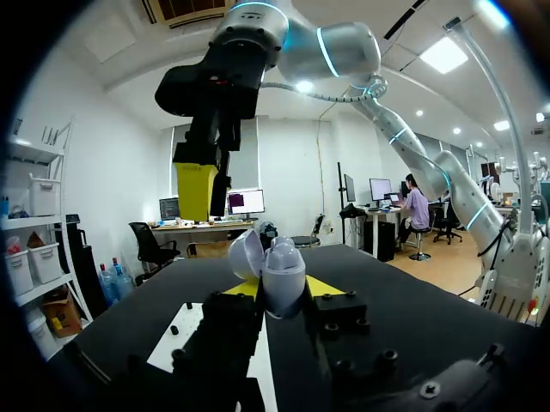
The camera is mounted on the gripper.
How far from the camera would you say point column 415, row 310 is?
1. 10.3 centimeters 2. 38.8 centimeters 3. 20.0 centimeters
3.
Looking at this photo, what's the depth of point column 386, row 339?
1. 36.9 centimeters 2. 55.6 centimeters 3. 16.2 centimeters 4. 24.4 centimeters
3.
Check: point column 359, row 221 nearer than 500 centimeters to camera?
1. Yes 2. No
1.
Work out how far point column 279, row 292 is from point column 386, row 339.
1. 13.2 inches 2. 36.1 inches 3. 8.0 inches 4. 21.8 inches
3.
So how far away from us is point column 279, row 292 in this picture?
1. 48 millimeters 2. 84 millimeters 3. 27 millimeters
2.
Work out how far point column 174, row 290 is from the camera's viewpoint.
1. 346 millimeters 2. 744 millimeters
1.
